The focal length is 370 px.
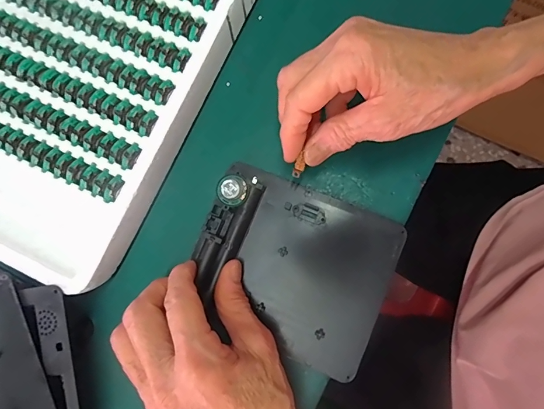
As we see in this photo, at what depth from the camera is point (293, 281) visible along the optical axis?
26.0 cm

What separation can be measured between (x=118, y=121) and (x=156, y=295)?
0.122 metres

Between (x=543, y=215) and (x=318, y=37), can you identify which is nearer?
(x=318, y=37)

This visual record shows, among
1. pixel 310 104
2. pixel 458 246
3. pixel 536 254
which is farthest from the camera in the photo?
pixel 458 246

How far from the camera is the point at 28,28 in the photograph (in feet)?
0.896

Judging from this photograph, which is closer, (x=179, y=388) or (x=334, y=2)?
(x=179, y=388)

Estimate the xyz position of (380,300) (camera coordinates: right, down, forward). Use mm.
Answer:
(73, 65, 253)

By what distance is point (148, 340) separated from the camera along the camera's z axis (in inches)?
8.10

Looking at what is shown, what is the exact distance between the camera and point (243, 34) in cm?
28.9

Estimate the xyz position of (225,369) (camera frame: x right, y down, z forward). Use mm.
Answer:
(-24, 85, 192)

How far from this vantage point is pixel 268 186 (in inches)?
10.49

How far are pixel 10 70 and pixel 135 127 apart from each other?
4.15 inches

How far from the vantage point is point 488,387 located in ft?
1.094

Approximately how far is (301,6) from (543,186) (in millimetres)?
308

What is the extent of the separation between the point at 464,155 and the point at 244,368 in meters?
0.996

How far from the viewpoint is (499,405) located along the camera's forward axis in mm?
325

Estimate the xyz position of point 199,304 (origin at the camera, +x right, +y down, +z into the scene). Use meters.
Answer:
(-0.041, 0.057, 0.214)

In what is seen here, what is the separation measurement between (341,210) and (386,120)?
7.7cm

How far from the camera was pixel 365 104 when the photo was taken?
212 millimetres

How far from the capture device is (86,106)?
261 mm

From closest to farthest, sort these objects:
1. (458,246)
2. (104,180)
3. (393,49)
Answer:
(393,49) → (104,180) → (458,246)

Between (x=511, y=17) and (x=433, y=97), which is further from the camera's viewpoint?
(x=511, y=17)

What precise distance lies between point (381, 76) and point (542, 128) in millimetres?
1097
